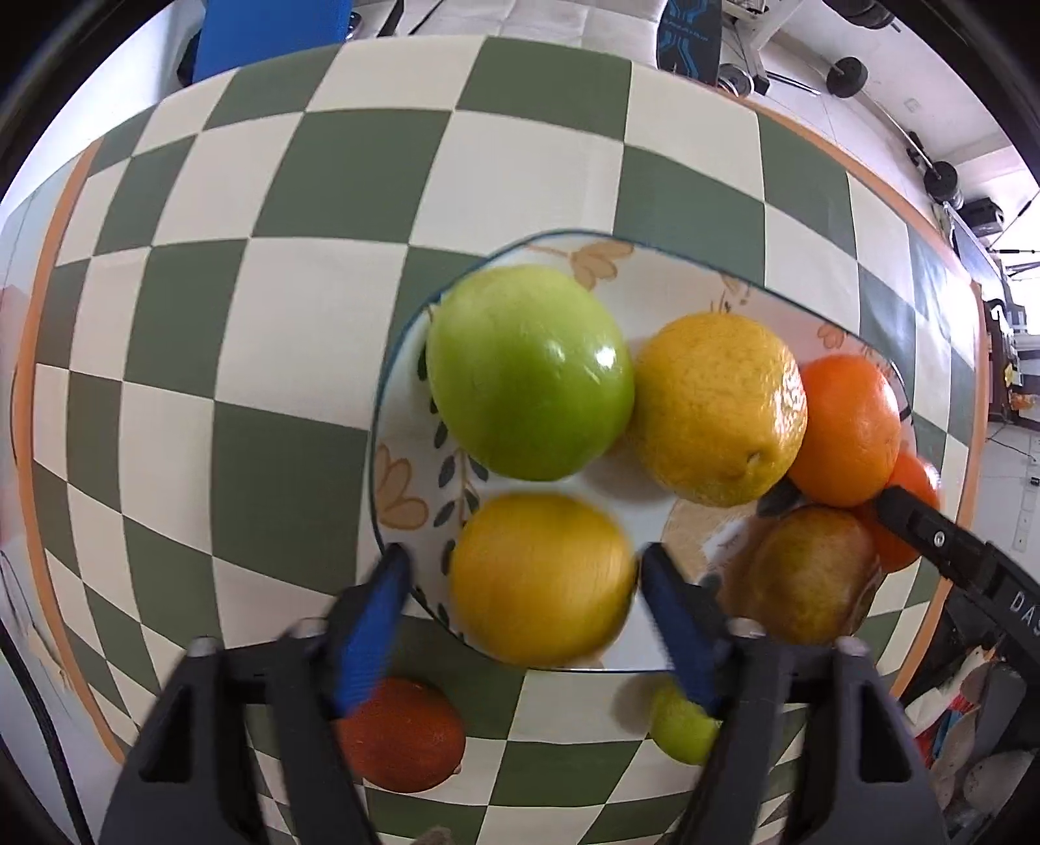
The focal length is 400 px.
Input: Which is at a greater distance from the camera, the orange @ (843, 465) or the green apple @ (528, 368)?
Output: The orange.
Input: Any idea how wide the green apple @ (528, 368) is?
Output: 5.1 centimeters.
Input: nearer the camera? the plate @ (424, 485) or the lemon @ (543, 570)
Output: The lemon.
